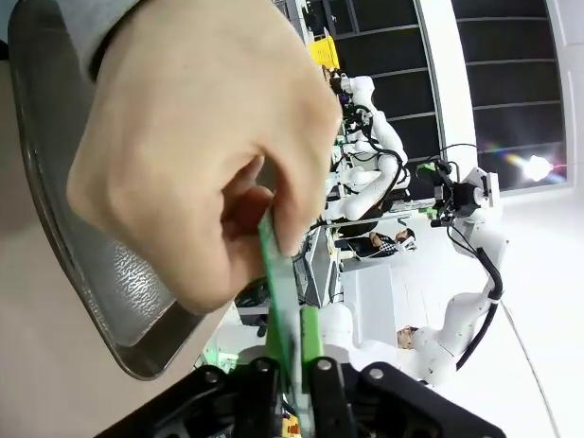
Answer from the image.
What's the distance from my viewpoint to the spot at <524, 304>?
302.6cm

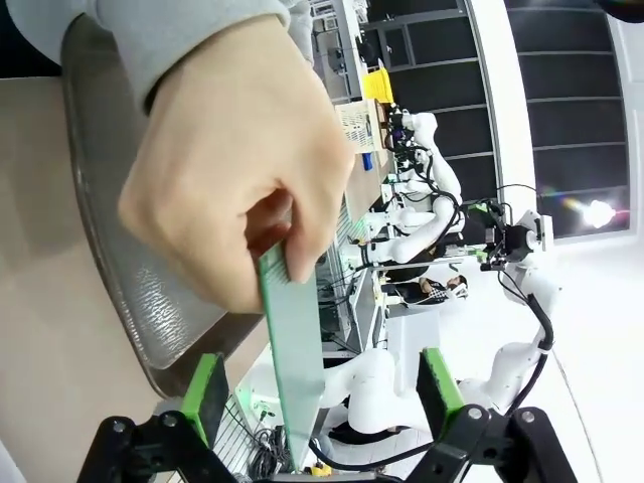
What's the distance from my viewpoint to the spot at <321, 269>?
204.6cm

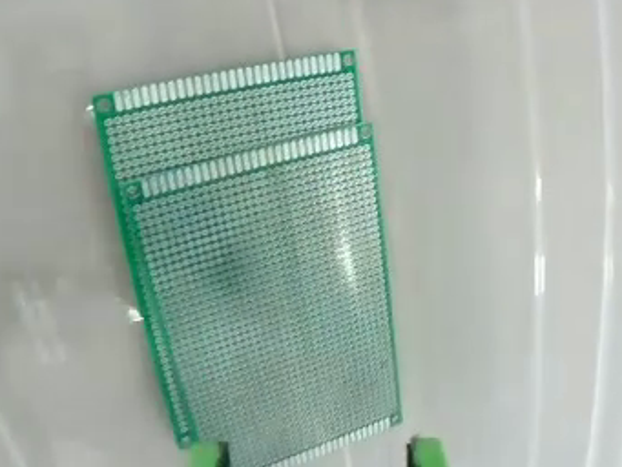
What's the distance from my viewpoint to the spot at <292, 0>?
18.7cm

